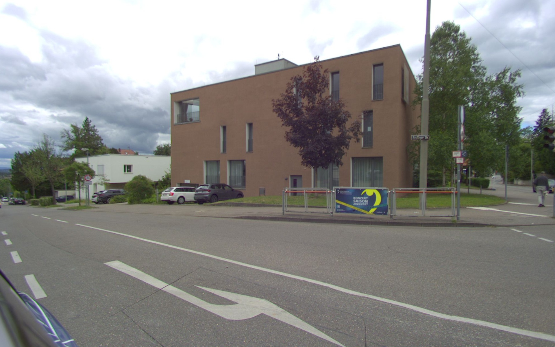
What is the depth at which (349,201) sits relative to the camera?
34.2 feet

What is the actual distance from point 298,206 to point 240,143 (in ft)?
44.1

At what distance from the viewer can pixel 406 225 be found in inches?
364

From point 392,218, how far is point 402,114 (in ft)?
42.3

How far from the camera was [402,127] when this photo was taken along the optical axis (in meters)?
20.5

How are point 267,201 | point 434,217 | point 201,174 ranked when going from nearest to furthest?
1. point 434,217
2. point 267,201
3. point 201,174

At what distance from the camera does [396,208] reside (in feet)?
32.3

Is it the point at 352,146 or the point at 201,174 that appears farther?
the point at 201,174

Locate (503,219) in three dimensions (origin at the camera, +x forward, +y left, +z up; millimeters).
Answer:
(9649, -7725, -1512)

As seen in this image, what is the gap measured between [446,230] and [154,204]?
23.2 metres

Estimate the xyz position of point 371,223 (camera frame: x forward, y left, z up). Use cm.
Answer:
(961, -328, -166)

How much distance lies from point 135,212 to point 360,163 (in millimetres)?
15931

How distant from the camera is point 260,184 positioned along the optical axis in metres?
25.2

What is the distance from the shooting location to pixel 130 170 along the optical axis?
200 ft

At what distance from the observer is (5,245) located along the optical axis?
7894 millimetres

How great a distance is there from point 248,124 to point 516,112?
19.7 metres

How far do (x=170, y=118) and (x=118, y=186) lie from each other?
89.0 feet

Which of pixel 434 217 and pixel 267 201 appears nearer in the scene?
pixel 434 217

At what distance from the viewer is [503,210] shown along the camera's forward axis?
39.5 feet

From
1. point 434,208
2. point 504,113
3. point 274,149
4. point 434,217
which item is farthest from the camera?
point 274,149

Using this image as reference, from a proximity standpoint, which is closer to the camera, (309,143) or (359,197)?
(359,197)

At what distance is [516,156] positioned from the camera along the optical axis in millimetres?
18398

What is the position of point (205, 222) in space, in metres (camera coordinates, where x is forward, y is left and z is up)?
(11.68, 2.76, -1.96)
